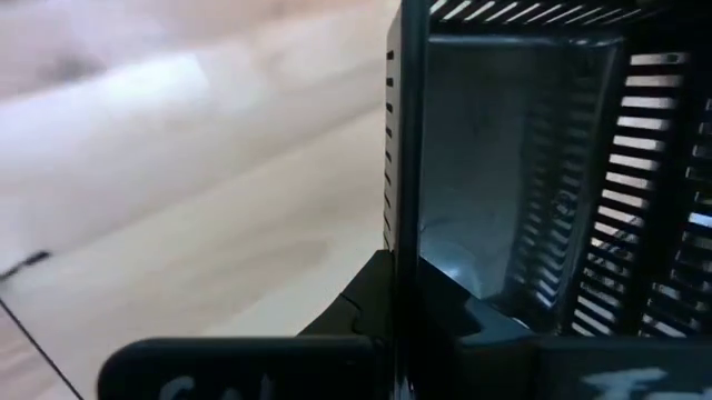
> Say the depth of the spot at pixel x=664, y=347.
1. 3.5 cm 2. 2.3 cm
1. 3.5 cm
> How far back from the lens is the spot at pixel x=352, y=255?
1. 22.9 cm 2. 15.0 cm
1. 22.9 cm
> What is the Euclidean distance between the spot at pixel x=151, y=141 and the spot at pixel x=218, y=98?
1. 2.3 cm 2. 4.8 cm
2. 4.8 cm
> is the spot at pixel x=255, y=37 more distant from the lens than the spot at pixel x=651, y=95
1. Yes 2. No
1. Yes
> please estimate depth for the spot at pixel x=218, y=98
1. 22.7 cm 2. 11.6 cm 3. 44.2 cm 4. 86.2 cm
1. 22.7 cm
